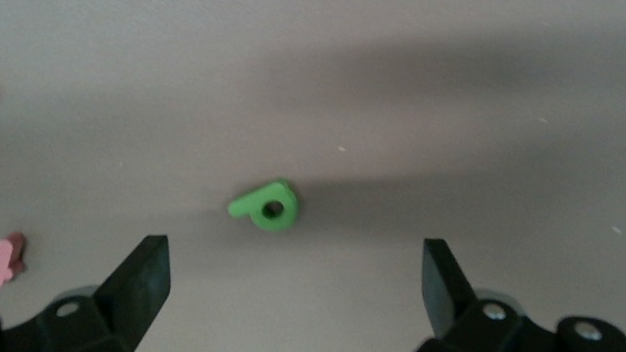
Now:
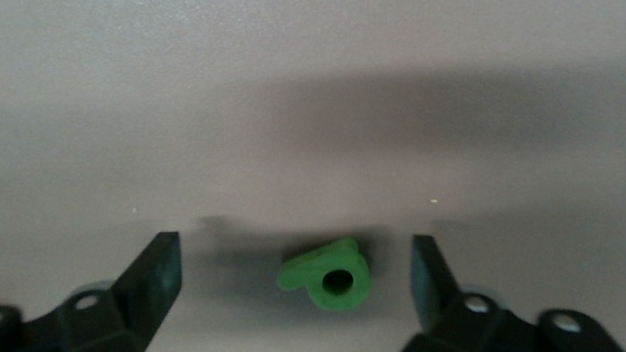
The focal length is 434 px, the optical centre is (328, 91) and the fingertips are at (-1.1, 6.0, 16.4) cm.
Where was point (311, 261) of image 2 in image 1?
[252, 195]
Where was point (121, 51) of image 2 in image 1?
[102, 46]
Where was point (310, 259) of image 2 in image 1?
[252, 193]
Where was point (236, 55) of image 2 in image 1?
[188, 45]
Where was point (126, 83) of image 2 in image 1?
[108, 69]
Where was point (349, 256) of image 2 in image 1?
[279, 190]
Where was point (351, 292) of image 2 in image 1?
[283, 216]
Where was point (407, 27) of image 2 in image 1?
[315, 20]
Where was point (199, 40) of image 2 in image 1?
[160, 35]
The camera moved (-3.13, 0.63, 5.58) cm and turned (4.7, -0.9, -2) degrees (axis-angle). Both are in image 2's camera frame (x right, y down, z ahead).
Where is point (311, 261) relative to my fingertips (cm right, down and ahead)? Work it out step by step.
Match in image 1: (252, 195)
Lens distortion: small
With the camera's turn undone = (252, 195) rotated by (-4.7, 0.9, 2) degrees = (253, 230)
Disparity in x = 253 - 311 = -58 px
Pixels from centre = 253 - 328 = -75 px
Depth = (focal length × move right - pixels from centre × move ahead) / disparity = (434 × (-3.13) - (-75) × 5.58) / (-58) = (-1358.42 - (-418.5)) / (-58) = -939.92 / (-58) = 16.2 cm
Right of the camera = (x - centre x) × depth / focal length = (311 - 328) × 16.2 / 434 = -0.6 cm
Down from the camera = (y - centre y) × depth / focal length = (261 - 91) × 16.2 / 434 = 6.3 cm
From the fingertips = (right, down, depth) - fingertips = (-0.6, 6.3, 16.2) - (-1.1, 6.0, 16.4) = (0.5, 0.3, -0.2) cm
Between the fingers? yes
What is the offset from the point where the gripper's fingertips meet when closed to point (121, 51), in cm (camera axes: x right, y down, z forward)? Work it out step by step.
Match in image 1: (102, 46)
Lens distortion: small
With the camera's turn undone = (102, 46) rotated by (-4.7, 0.9, 2) degrees = (113, 74)
Disparity in y = 74 - 51 = 23 px
Pixels from centre = 74 - 91 = -17 px
Depth = (focal length × move down - pixels from centre × move ahead) / disparity = (434 × 0.63 - (-17) × 5.58) / 23 = (273.42 - (-94.86)) / 23 = 368.28 / 23 = 16.0 cm
Right of the camera = (x - centre x) × depth / focal length = (121 - 328) × 16.0 / 434 = -7.6 cm
Down from the camera = (y - centre y) × depth / focal length = (51 - 91) × 16.0 / 434 = -1.5 cm
From the fingertips = (right, down, depth) - fingertips = (-7.6, -1.5, 16.0) - (-1.1, 6.0, 16.4) = (-6.5, -7.5, -0.4) cm
Between the fingers? no
